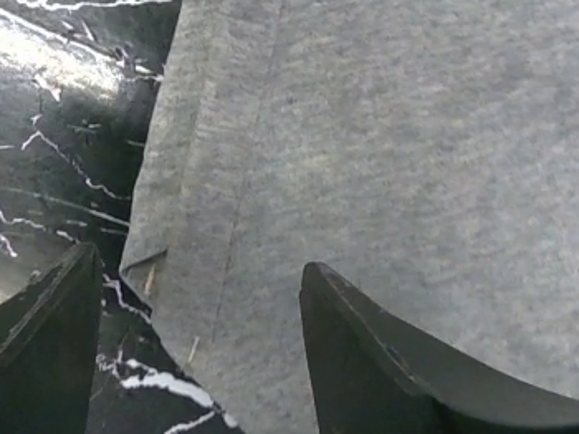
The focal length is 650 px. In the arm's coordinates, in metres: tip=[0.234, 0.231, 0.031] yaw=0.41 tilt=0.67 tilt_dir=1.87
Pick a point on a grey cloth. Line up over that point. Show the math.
Grey cloth: pixel (465, 111)
Spot straight below the gripper: (189, 255)
Gap right in the picture ≈ 0.070 m
Gap up in the picture ≈ 0.035 m
Picture right, in the arm's axes = (cos(yaw), sin(yaw)) = (cos(0.41), sin(0.41)) = (0.917, 0.399)
Picture up, in the arm's axes = (-sin(yaw), cos(yaw)) = (-0.399, 0.917)
Move = gap right * picture right + gap up * picture up = 0.070 * (0.917, 0.399) + 0.035 * (-0.399, 0.917) = (0.050, 0.060) m
Target = tip + move = (0.234, 0.231) + (0.050, 0.060) = (0.284, 0.291) m
Length of the move = sqrt(0.050^2 + 0.060^2) = 0.078 m
Lined up to begin with (within 0.02 m)? 0.078 >= 0.02, so no
